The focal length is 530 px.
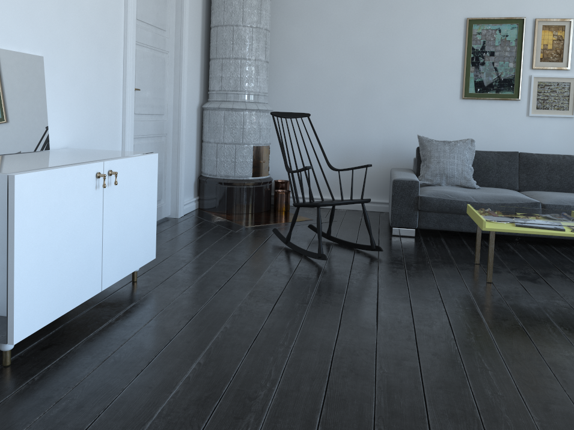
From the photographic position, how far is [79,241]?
231 cm

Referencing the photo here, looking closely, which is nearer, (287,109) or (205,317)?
(205,317)

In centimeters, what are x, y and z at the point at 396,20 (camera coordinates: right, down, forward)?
(113, -199, 524)

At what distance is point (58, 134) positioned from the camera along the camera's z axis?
300 centimetres

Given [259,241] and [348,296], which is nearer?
[348,296]

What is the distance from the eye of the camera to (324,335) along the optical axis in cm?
245

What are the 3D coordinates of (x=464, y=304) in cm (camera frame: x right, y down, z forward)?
(95, 48, 291)

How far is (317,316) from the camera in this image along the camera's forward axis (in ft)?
8.77

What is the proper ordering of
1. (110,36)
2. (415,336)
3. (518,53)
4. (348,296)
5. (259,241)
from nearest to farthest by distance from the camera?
(415,336) < (348,296) < (110,36) < (259,241) < (518,53)

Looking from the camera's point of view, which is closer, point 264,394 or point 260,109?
point 264,394

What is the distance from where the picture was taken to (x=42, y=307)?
2.11m

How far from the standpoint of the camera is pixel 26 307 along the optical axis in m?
2.02

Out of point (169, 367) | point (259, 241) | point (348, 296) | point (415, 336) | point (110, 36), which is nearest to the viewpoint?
point (169, 367)

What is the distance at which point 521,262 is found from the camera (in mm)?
3814

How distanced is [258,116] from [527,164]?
2588mm

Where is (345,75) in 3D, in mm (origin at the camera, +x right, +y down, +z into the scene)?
(614, -1465, 5428)

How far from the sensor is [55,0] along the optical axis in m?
2.82

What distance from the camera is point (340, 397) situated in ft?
6.36

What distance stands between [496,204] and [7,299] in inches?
140

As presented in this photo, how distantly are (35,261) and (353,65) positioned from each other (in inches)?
162

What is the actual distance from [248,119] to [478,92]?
2337 millimetres

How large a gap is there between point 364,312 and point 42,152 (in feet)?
15.8

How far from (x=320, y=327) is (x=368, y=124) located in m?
3.35
